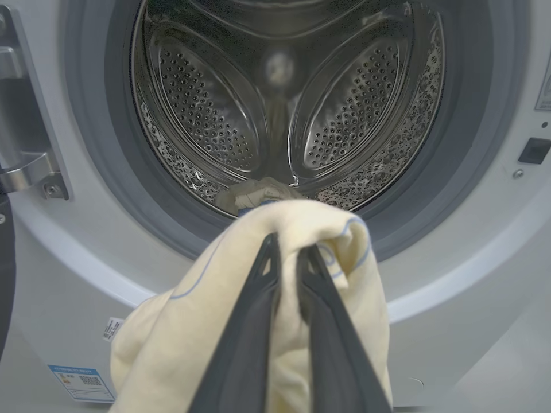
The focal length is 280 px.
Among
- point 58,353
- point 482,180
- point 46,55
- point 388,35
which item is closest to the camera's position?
point 46,55

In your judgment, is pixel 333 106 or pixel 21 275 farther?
pixel 333 106

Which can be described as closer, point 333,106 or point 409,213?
point 409,213

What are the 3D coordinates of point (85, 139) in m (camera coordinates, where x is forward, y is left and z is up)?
(0.205, 0.136, 0.049)

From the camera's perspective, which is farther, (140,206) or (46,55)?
(140,206)

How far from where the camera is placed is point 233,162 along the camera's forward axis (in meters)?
0.610

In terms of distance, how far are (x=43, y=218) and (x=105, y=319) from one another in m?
0.122

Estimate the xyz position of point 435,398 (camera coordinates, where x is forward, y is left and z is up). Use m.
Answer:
(0.459, -0.269, -0.325)

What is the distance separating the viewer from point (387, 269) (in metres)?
0.303

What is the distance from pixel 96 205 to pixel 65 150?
0.163 feet

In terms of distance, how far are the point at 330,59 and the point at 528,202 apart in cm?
38.5

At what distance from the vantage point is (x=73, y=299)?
28.0cm

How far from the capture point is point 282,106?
0.548 metres

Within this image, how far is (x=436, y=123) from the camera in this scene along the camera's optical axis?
27.1 centimetres

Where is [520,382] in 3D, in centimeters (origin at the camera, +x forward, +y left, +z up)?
(53.0, -49.2, -35.7)

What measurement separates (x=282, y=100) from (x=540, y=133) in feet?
1.346

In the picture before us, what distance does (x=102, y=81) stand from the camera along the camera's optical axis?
0.193 meters

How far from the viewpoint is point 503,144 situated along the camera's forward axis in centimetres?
22.3

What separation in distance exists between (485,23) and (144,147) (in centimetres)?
29.6

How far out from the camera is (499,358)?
574 millimetres

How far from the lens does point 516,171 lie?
0.770 ft

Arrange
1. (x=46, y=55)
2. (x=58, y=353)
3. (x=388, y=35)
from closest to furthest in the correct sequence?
(x=46, y=55), (x=58, y=353), (x=388, y=35)

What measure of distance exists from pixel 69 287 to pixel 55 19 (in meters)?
0.225
